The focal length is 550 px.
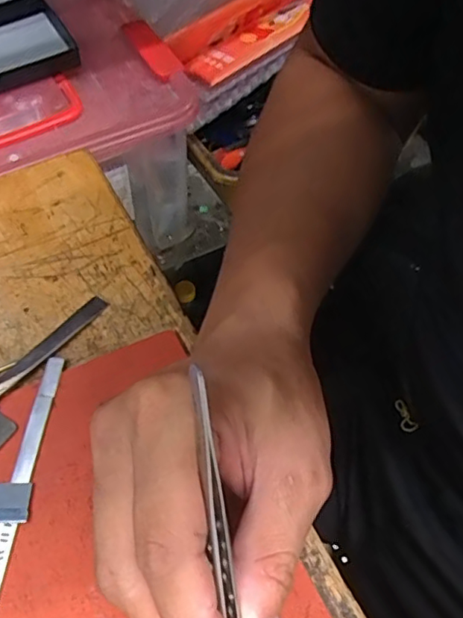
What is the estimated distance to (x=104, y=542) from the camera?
6.19 inches

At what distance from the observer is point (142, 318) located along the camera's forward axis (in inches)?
11.70

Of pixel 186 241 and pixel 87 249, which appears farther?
pixel 186 241

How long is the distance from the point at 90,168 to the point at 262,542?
0.283 meters

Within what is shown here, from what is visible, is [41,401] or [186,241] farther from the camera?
[186,241]

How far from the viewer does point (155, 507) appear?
14.8 centimetres

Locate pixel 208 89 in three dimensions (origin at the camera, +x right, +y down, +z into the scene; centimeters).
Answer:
(-2.6, -18.5, 53.1)

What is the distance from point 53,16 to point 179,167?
0.575 ft

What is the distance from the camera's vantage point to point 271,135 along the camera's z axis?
34.4cm

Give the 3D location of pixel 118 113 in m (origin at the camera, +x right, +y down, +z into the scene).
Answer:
(-0.095, -0.151, 0.468)

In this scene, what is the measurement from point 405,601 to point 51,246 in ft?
1.032

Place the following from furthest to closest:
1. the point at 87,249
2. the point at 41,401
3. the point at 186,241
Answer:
the point at 186,241 > the point at 87,249 > the point at 41,401

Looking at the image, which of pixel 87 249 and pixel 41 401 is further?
pixel 87 249

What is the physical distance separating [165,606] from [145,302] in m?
0.187

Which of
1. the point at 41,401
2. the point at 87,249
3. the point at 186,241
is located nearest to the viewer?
the point at 41,401

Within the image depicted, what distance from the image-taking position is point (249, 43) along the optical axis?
554 mm

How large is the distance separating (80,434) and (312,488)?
0.397 feet

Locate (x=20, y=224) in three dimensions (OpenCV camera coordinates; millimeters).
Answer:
(-132, -50, 341)

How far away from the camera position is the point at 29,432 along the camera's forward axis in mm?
245

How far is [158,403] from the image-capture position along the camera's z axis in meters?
0.160

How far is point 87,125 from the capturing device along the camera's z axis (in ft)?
1.485

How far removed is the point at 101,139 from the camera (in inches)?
17.07

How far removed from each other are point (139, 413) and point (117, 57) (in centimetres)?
43.5
